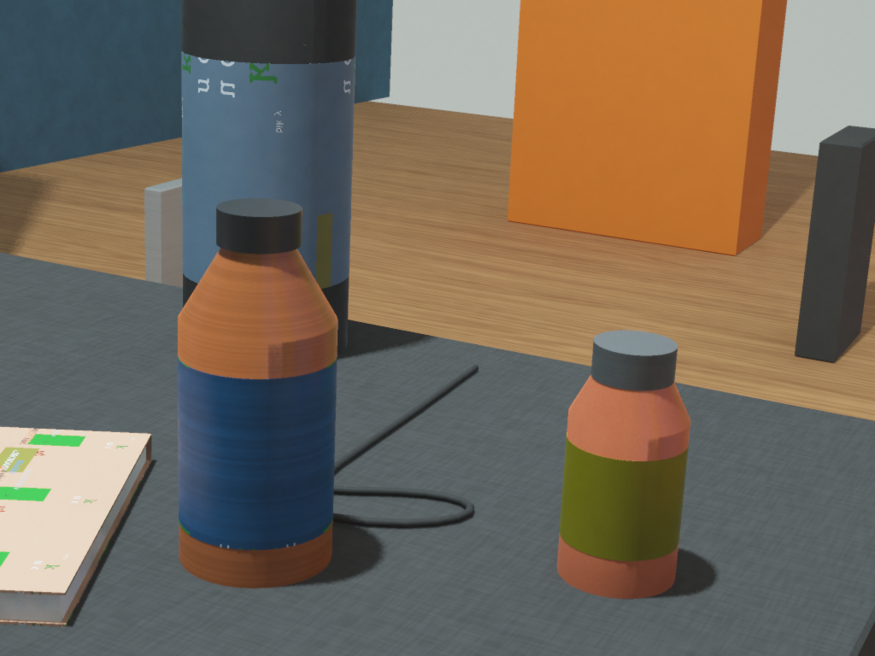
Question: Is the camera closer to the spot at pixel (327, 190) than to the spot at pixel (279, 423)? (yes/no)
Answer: No

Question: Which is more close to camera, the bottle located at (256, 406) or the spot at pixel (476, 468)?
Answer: bottle located at (256, 406)

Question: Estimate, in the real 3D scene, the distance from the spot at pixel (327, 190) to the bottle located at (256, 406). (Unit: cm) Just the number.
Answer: 26.1

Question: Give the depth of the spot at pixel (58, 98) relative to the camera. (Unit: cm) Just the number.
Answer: 434.2

